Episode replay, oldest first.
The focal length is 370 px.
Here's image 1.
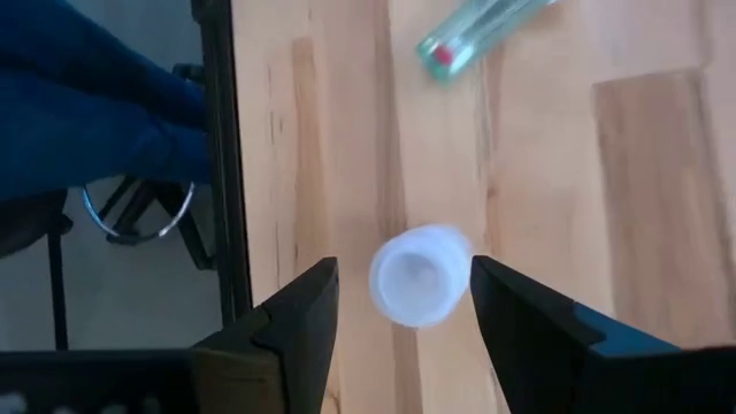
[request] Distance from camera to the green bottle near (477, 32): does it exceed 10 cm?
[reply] Yes
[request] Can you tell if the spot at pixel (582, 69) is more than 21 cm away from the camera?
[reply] No
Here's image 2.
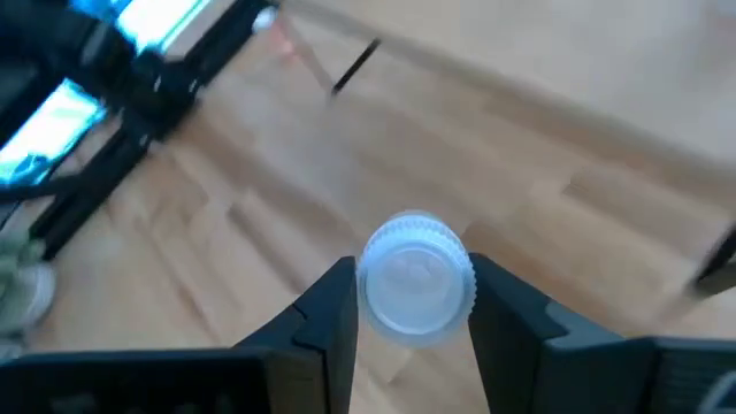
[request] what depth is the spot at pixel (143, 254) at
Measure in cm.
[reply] 47.3 cm
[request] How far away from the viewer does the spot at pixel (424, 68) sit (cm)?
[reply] 41.8 cm
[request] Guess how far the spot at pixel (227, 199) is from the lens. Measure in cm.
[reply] 45.6 cm
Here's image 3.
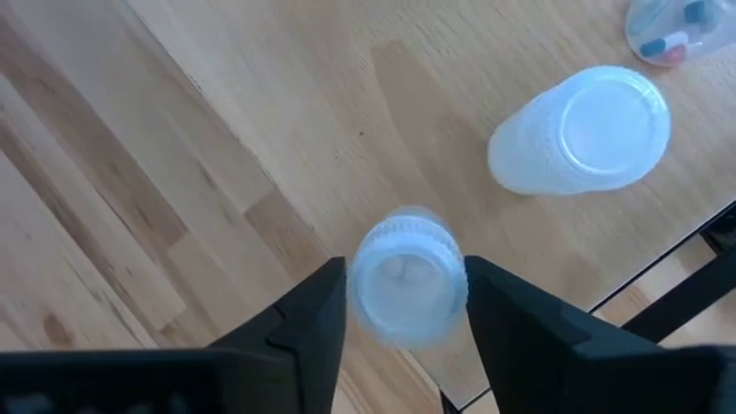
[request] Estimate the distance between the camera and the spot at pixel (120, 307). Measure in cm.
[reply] 31.8 cm
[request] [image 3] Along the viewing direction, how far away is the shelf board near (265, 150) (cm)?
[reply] 15.9 cm
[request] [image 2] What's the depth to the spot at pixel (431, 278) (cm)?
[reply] 9.2 cm
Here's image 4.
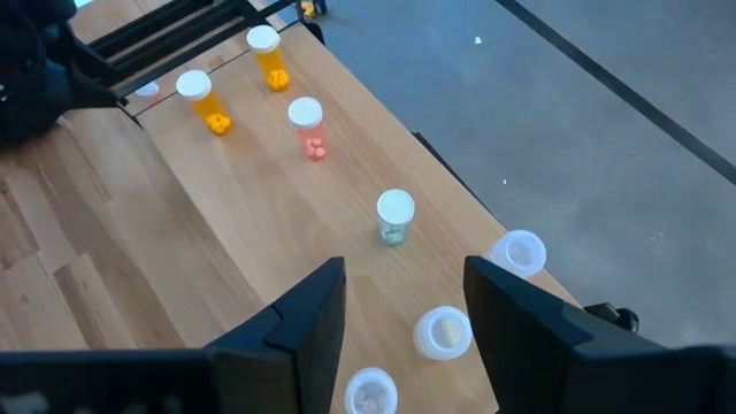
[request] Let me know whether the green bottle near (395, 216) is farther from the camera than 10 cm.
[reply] Yes
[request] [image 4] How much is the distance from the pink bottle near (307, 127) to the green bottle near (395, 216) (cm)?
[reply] 10.1 cm
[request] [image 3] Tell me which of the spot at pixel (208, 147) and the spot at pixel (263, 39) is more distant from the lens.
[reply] The spot at pixel (208, 147)
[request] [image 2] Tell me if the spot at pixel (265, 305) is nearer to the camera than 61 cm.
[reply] Yes
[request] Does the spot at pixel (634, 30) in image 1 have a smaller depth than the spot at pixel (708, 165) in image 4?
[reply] Yes
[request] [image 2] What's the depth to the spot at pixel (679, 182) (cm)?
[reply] 28.5 cm
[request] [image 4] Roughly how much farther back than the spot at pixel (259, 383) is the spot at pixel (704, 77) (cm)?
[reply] 156.6 cm
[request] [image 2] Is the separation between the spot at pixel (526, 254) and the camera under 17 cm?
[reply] No
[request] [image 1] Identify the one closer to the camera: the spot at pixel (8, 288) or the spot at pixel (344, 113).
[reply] The spot at pixel (344, 113)
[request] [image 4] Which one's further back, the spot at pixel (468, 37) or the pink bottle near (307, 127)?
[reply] The spot at pixel (468, 37)
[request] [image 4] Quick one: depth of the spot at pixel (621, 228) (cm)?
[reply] 136.9 cm
